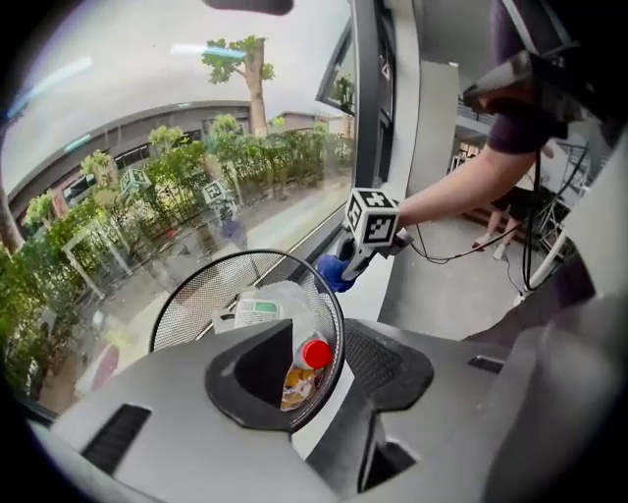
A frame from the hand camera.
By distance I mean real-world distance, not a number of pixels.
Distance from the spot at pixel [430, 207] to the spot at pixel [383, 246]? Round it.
They're about 4 inches apart.

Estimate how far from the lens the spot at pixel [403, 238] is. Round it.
The spot at pixel [403, 238] sits about 11 inches away.

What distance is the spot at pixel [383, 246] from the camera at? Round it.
The spot at pixel [383, 246] sits about 10 inches away.

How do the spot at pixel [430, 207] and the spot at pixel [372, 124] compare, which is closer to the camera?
That would be the spot at pixel [430, 207].

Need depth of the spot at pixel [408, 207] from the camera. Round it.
Roughly 10 inches.

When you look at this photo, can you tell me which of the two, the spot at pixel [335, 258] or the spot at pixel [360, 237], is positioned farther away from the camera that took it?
The spot at pixel [335, 258], it's more distant.

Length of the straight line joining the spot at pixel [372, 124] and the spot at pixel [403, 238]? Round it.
Just about 30 inches.

